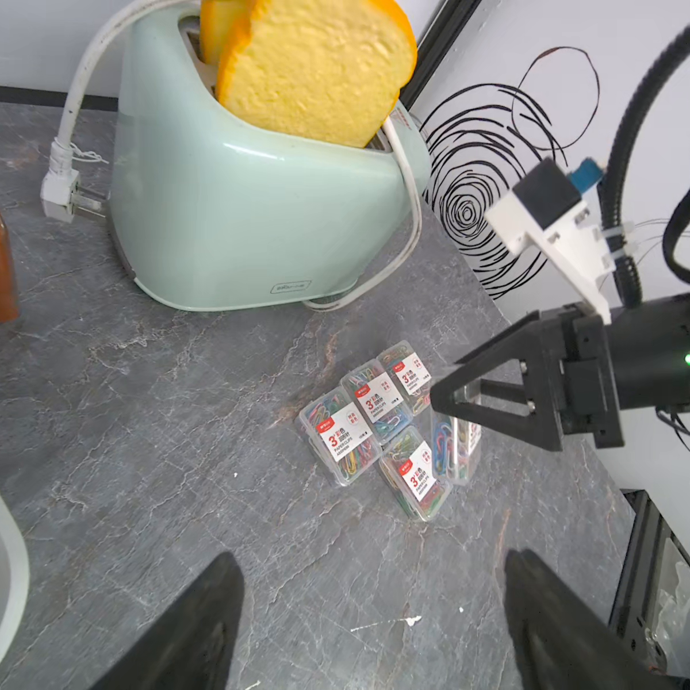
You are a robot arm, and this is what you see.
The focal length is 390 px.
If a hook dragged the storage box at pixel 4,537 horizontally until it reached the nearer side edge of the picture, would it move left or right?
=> left
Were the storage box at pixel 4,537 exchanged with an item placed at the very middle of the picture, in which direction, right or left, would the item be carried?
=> left
